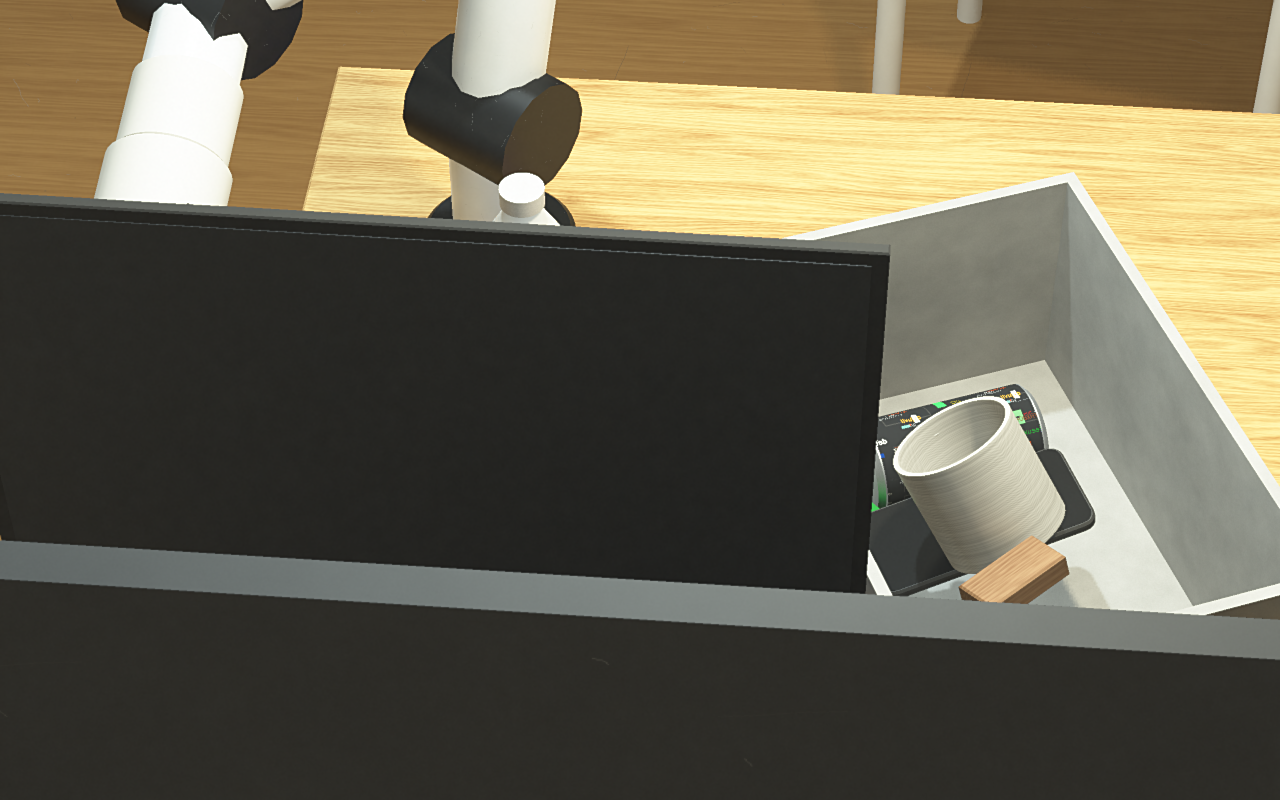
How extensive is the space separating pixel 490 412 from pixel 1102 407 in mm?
555

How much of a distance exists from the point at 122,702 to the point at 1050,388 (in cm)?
99.4

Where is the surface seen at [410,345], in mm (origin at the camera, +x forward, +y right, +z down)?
(1556, -123, -29)

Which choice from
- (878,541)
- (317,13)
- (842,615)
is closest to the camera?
(842,615)

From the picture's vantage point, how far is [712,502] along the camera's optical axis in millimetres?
1622

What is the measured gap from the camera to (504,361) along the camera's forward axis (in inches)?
61.35

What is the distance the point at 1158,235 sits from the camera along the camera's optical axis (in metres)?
2.160

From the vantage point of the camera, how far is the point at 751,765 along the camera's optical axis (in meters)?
1.189

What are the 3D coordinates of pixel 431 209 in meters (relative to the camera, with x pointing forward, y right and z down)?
(2.187, -0.156, -0.143)

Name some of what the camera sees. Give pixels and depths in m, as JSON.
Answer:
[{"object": "mug", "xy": [978, 482], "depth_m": 1.760}]

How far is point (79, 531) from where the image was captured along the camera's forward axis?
5.548 ft

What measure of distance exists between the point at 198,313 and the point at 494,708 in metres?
0.450

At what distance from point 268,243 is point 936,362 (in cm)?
65.5

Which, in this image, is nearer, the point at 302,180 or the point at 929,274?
the point at 929,274

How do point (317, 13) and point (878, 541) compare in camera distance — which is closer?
point (878, 541)

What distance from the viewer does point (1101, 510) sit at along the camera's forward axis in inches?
77.29

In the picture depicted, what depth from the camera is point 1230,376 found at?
2056 millimetres

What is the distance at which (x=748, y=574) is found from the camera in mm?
1662
